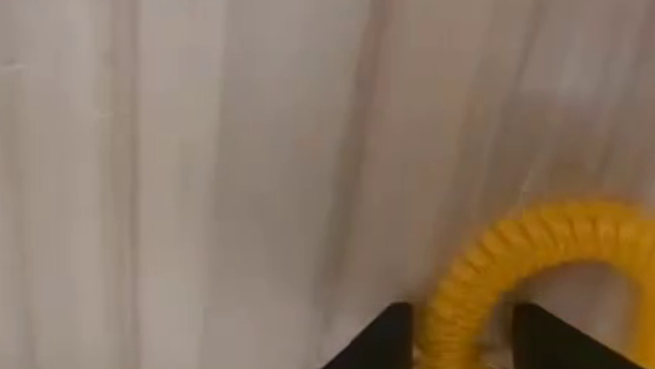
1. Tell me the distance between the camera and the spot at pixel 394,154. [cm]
About 9.2 cm.
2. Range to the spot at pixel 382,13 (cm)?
About 8.6 cm.
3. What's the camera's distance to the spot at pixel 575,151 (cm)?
About 8.8 cm.
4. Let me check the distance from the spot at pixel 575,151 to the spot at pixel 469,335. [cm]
About 3.5 cm.
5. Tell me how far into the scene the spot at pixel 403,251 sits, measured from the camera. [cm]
About 9.6 cm.
